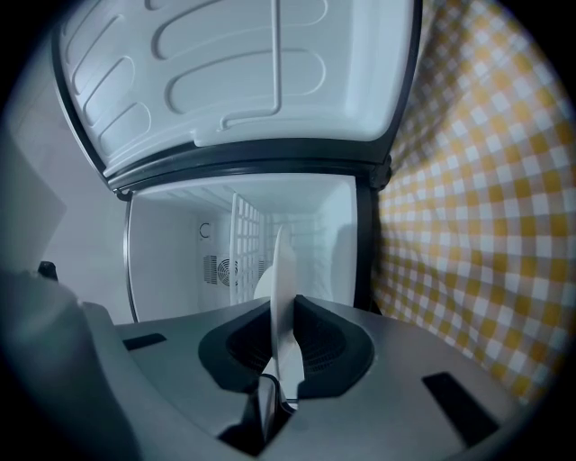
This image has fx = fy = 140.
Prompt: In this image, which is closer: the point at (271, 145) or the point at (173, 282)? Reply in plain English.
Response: The point at (271, 145) is nearer.

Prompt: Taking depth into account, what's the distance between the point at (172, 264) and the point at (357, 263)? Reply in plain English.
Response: Looks like 42.5 cm.

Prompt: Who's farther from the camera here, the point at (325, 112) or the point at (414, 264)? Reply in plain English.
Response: Probably the point at (414, 264).

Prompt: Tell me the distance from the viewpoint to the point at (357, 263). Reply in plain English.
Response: 15.9 cm or so.

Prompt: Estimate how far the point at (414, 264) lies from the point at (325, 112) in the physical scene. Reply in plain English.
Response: They're about 15.7 cm apart.

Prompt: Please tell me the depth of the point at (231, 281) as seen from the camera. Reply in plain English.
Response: 20.7 cm.

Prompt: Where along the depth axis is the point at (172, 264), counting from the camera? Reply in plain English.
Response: Depth: 29.5 cm.

